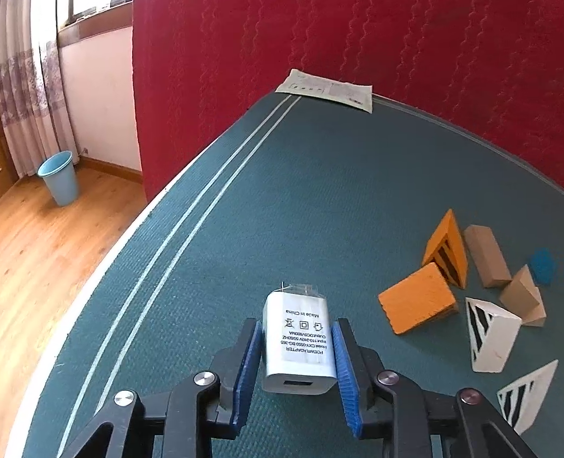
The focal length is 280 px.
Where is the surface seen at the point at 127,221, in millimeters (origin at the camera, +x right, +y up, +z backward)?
(-716, 49, -1140)

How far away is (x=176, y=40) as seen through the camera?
490 millimetres

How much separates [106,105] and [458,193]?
59.05 inches

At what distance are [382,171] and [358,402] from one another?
240mm

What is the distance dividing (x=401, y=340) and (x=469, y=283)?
87mm

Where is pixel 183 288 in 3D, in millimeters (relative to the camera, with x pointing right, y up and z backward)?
(-61, -36, -160)

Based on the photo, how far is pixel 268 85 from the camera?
0.507 m

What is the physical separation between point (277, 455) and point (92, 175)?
1.763 meters

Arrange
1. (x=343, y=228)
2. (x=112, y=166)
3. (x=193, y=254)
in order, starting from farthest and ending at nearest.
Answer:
1. (x=112, y=166)
2. (x=343, y=228)
3. (x=193, y=254)

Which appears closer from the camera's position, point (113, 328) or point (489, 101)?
point (113, 328)

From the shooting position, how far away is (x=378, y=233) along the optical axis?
0.674 feet

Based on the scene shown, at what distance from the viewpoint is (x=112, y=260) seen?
16.7 centimetres

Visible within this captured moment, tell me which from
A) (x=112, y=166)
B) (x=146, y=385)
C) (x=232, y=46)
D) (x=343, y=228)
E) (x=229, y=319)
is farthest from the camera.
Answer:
(x=112, y=166)

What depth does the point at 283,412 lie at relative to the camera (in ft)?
0.381

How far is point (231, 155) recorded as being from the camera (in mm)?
258

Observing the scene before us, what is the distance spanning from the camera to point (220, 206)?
210 millimetres

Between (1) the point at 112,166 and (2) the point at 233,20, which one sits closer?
(2) the point at 233,20

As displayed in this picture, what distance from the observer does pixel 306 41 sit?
1.403 feet

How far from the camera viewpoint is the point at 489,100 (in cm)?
36.4

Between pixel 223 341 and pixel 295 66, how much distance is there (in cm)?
49.9

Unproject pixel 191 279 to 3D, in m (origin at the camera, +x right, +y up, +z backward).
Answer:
(-0.057, -0.031, -0.165)

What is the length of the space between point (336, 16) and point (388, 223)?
0.412 metres
